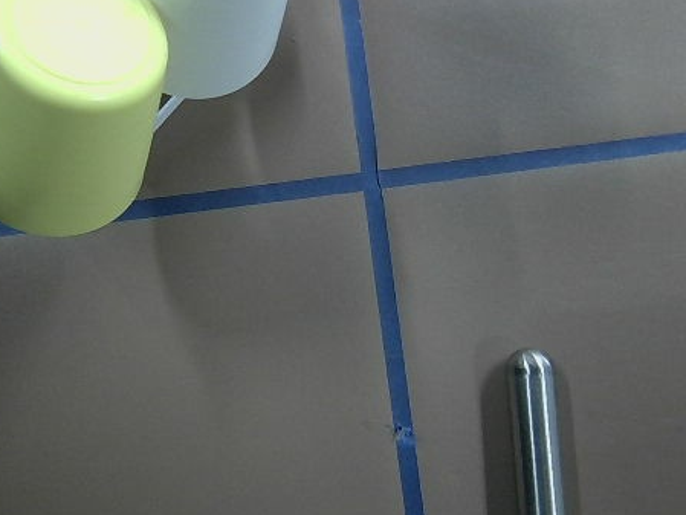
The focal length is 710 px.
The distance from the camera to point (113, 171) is 246mm.
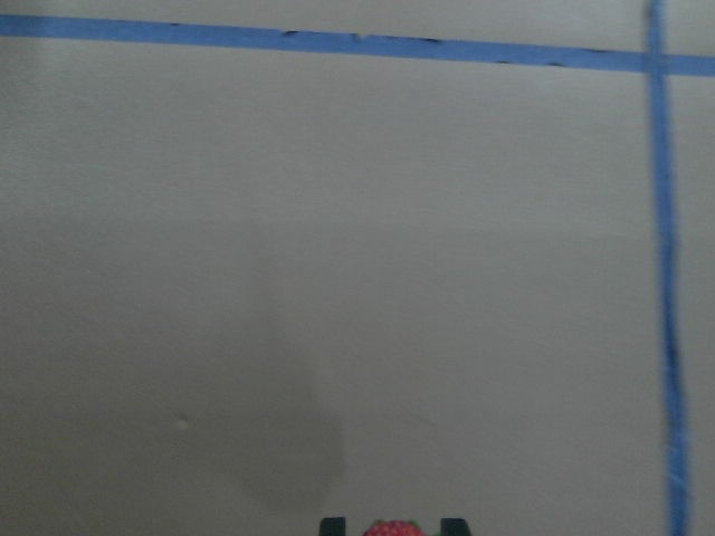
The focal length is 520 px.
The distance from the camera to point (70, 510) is 189mm.
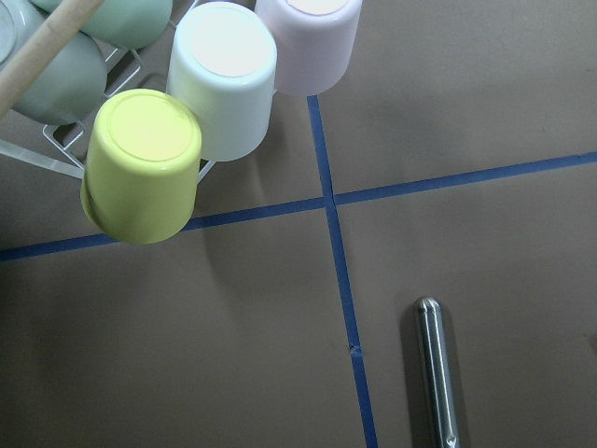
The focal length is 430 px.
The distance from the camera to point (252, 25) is 244mm.
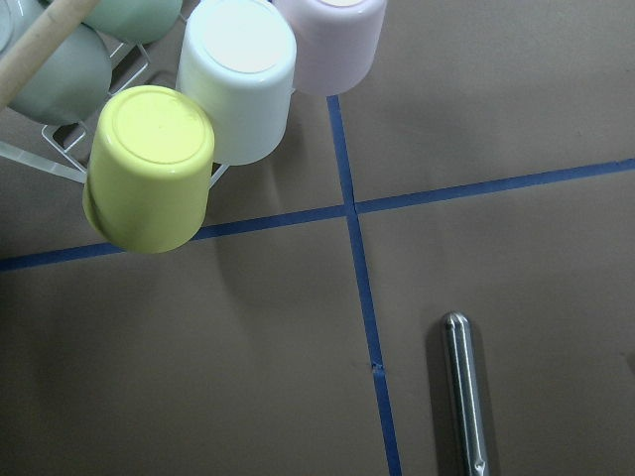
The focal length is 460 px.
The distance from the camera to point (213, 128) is 261mm.
